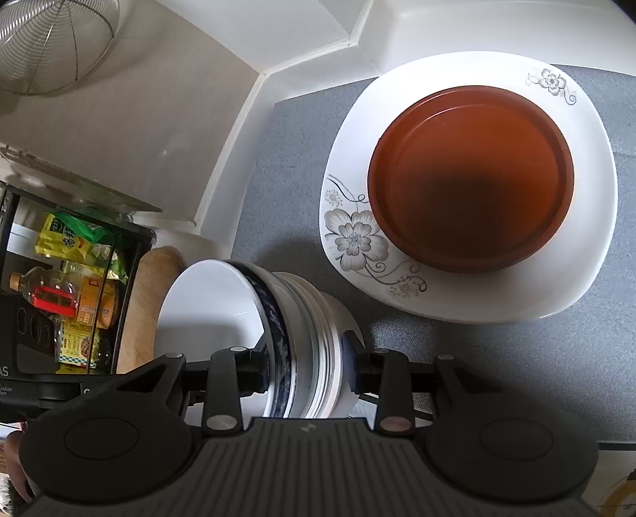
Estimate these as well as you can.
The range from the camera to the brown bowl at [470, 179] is 7 inches.
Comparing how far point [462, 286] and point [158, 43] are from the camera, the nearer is point [462, 286].
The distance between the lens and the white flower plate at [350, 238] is 8 inches.
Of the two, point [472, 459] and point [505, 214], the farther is point [505, 214].
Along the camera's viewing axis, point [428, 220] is 8 inches out.
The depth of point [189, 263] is 16 inches.
